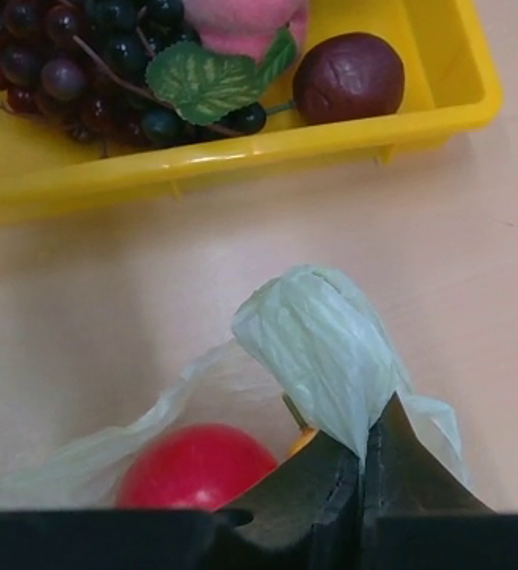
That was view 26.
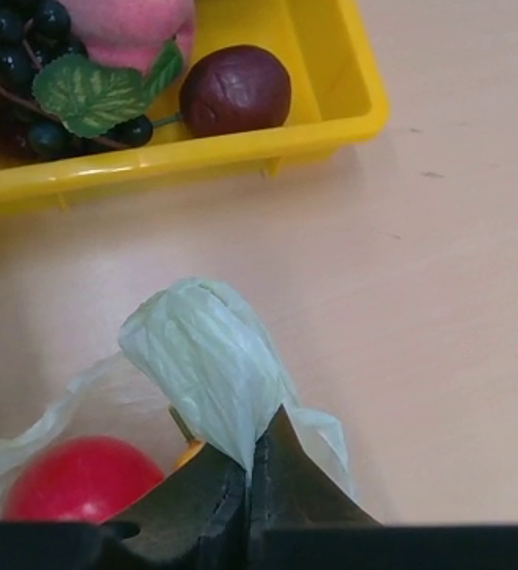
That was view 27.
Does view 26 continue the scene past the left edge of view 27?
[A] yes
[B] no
[A]
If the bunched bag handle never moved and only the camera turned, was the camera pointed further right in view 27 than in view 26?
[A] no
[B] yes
[B]
